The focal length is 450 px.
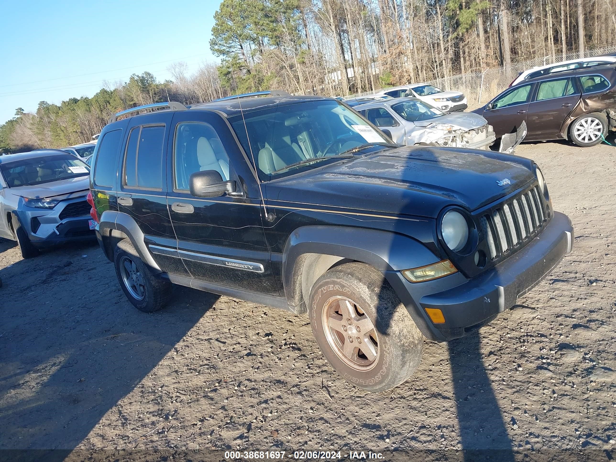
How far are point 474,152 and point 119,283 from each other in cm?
445

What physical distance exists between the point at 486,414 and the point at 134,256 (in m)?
3.74

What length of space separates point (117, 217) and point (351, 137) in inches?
105

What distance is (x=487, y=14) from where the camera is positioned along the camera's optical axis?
34000mm

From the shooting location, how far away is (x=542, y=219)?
3.47 m

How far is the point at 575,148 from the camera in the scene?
32.2 ft

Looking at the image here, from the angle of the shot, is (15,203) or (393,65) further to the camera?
(393,65)

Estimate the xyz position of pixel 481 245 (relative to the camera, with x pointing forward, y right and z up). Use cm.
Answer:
(281, 107, -9)

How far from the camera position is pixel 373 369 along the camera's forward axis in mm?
3018

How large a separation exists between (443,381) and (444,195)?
4.27 feet

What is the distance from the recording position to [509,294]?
2.78 metres

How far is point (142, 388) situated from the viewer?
3.73m

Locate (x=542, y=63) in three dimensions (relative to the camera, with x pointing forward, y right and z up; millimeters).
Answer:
(25266, 13053, 9333)

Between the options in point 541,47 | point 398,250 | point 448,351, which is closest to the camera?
point 398,250

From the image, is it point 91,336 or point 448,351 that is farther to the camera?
point 91,336

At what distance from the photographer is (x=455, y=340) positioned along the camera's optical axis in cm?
363

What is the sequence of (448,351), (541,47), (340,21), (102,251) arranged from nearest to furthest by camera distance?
(448,351)
(102,251)
(541,47)
(340,21)

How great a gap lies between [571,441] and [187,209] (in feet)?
10.5

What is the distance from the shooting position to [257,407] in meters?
3.23

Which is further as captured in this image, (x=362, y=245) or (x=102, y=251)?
(x=102, y=251)

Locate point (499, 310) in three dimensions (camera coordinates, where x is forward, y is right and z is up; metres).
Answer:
(2.75, 1.16, -0.48)

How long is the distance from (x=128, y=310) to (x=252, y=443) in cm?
313

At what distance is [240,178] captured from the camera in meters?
3.54
